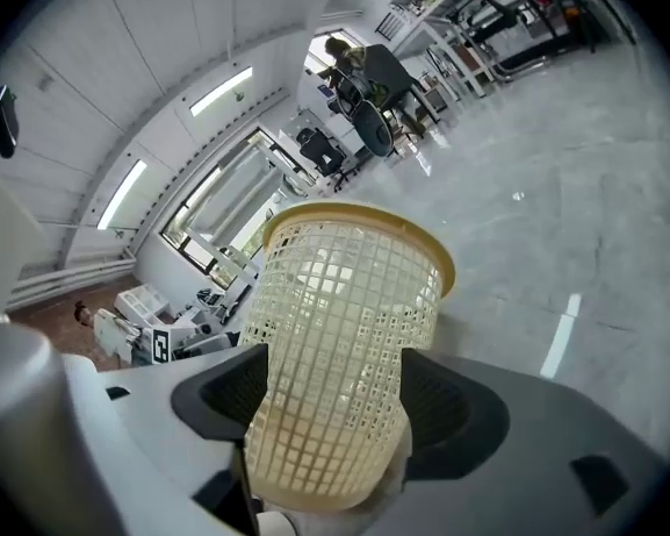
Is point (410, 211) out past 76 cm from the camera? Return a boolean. False
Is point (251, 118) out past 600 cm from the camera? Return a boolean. False
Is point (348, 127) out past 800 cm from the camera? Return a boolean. False
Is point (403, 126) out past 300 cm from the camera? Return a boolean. False
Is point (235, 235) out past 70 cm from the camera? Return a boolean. True
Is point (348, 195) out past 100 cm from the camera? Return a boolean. True
